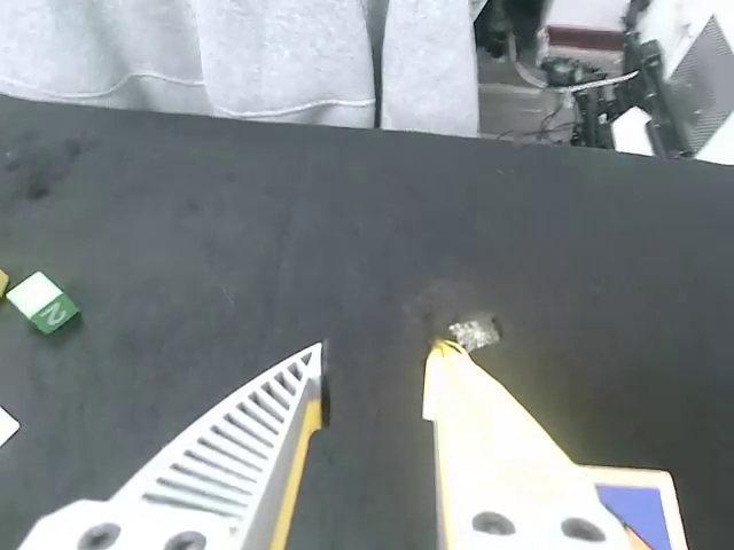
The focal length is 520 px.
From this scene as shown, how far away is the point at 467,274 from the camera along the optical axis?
0.427m

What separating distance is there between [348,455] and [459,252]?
18.8 centimetres

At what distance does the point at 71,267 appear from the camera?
1.426ft

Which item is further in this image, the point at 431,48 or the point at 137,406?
the point at 431,48

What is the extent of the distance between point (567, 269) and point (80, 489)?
39.2 cm

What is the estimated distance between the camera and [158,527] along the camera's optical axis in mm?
70

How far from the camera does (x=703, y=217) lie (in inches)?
17.87

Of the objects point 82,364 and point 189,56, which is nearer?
point 82,364

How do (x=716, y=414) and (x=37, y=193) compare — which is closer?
(x=716, y=414)

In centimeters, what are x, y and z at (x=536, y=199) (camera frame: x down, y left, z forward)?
(-6.1, -16.2, 46.7)

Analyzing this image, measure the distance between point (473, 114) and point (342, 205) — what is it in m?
0.285

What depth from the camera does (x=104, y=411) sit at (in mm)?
372

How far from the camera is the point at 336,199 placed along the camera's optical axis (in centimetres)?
46.9

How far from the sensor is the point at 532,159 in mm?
492

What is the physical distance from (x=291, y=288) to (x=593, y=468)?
0.822 feet

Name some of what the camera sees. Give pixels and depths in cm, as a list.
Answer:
- green block (45,304): 39.0 cm

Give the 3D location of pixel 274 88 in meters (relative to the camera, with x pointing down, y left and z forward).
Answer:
(-0.213, 0.095, 0.618)

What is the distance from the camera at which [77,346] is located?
39.8cm
